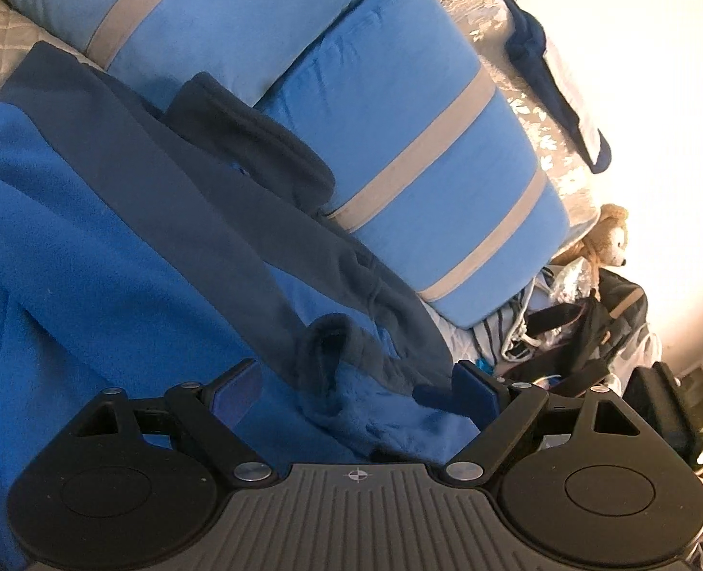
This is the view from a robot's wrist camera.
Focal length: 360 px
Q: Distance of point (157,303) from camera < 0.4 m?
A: Yep
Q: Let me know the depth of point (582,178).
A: 0.617 m
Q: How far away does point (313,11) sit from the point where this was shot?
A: 0.313 m
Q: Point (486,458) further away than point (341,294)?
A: Nope
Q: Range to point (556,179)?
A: 0.609 m
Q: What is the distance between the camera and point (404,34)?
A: 0.339 m
